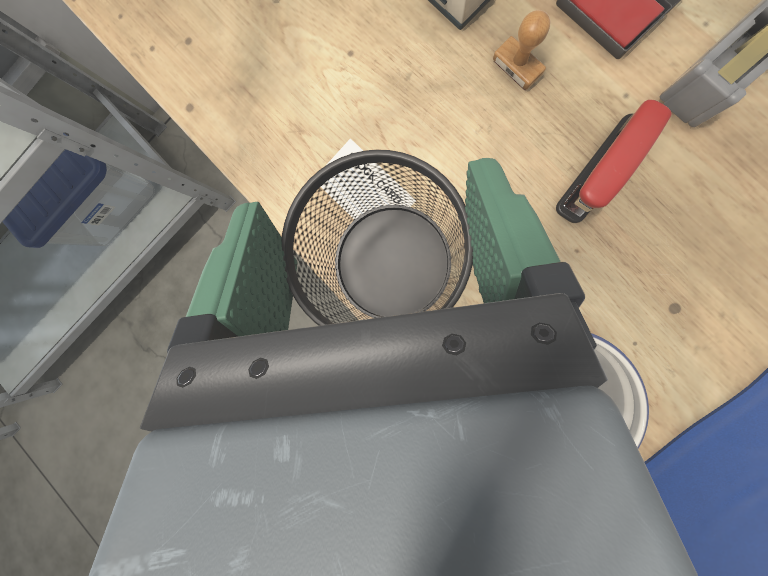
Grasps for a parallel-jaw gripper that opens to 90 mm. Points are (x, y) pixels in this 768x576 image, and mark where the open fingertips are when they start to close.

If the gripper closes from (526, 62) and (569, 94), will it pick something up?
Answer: No

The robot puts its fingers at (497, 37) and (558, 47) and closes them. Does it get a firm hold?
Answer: Yes

